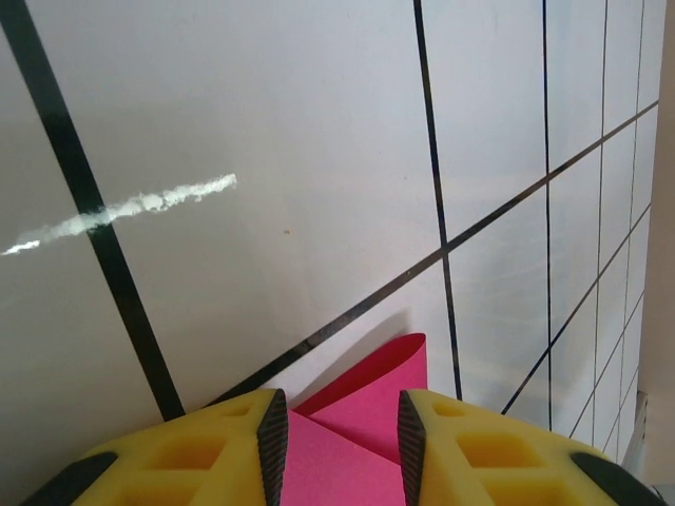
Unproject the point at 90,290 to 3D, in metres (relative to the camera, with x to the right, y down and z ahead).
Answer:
(-0.040, 0.006, 0.068)

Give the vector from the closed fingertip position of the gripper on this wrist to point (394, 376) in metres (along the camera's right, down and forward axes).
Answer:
(0.016, 0.001, 0.028)

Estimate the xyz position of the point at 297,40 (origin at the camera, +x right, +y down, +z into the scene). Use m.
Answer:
(-0.008, -0.047, 0.091)

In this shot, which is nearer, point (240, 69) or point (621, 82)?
point (240, 69)

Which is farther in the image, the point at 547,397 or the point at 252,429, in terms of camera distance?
the point at 547,397

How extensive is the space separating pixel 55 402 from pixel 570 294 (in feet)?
0.89

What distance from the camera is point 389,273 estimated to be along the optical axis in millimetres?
124

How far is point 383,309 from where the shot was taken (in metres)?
0.12

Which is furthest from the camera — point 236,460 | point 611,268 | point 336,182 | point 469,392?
point 611,268

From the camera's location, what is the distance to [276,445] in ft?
0.28

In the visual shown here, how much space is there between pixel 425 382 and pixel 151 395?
89 mm

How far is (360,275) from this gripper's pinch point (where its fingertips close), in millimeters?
36

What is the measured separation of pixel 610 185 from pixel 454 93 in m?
0.23

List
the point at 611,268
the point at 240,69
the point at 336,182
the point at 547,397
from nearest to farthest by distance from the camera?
the point at 240,69 → the point at 336,182 → the point at 547,397 → the point at 611,268

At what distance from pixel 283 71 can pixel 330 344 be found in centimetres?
6.7

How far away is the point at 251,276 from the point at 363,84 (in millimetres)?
57

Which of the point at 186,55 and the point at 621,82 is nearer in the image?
the point at 186,55

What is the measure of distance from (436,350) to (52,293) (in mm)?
120

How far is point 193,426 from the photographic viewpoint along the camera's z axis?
0.237 feet

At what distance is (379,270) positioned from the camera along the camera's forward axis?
0.395ft

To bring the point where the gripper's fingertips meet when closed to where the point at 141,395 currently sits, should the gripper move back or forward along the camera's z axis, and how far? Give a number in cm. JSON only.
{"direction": "back", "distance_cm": 1.8}

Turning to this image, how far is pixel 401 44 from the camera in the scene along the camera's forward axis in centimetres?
11.6

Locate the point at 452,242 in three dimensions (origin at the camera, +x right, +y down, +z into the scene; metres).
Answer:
(0.042, -0.004, 0.148)

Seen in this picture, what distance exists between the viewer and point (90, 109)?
2.55 inches

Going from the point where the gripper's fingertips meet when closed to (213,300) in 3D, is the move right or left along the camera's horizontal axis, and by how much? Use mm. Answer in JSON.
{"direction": "left", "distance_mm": 26}

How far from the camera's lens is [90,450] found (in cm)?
6.6

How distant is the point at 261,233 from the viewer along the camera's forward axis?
0.09 metres
